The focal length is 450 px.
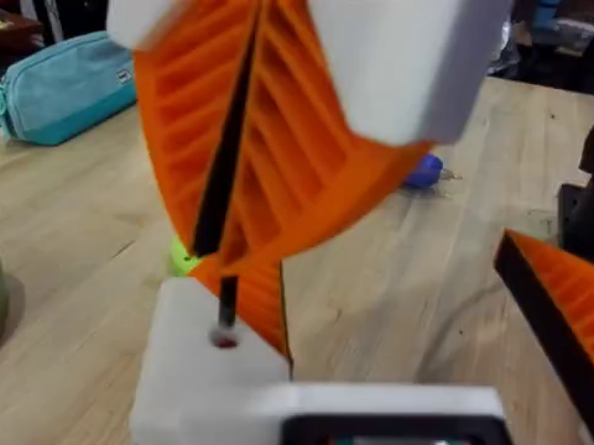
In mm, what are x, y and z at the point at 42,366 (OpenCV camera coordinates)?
(-181, 103, 318)

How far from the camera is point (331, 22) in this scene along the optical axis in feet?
0.323

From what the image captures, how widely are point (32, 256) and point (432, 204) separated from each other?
1.355 feet

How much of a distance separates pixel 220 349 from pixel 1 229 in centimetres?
40.2

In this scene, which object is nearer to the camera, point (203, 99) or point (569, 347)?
point (203, 99)

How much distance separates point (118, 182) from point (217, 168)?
0.423 m

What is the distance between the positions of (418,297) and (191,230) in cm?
29.5

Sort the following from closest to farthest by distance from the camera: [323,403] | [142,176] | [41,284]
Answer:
[323,403] < [41,284] < [142,176]

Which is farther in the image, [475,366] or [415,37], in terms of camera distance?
[475,366]

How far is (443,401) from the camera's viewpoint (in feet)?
0.275

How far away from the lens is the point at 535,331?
171mm

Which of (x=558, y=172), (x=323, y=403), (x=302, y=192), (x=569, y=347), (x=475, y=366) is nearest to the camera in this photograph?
(x=323, y=403)

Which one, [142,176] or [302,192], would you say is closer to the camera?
[302,192]

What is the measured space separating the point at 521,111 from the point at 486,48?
760mm

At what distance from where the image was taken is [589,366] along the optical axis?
0.141 metres

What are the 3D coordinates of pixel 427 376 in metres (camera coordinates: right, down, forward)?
(0.096, 0.113, 0.332)

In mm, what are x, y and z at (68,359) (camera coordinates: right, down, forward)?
(-166, 99, 324)

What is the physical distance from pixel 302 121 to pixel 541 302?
0.117m

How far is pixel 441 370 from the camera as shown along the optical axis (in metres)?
0.337

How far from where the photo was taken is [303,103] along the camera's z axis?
4.59 inches

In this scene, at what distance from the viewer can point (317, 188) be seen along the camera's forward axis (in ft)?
0.387

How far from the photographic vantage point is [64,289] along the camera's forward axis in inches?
14.83

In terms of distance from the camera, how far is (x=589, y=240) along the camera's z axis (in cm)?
42.6
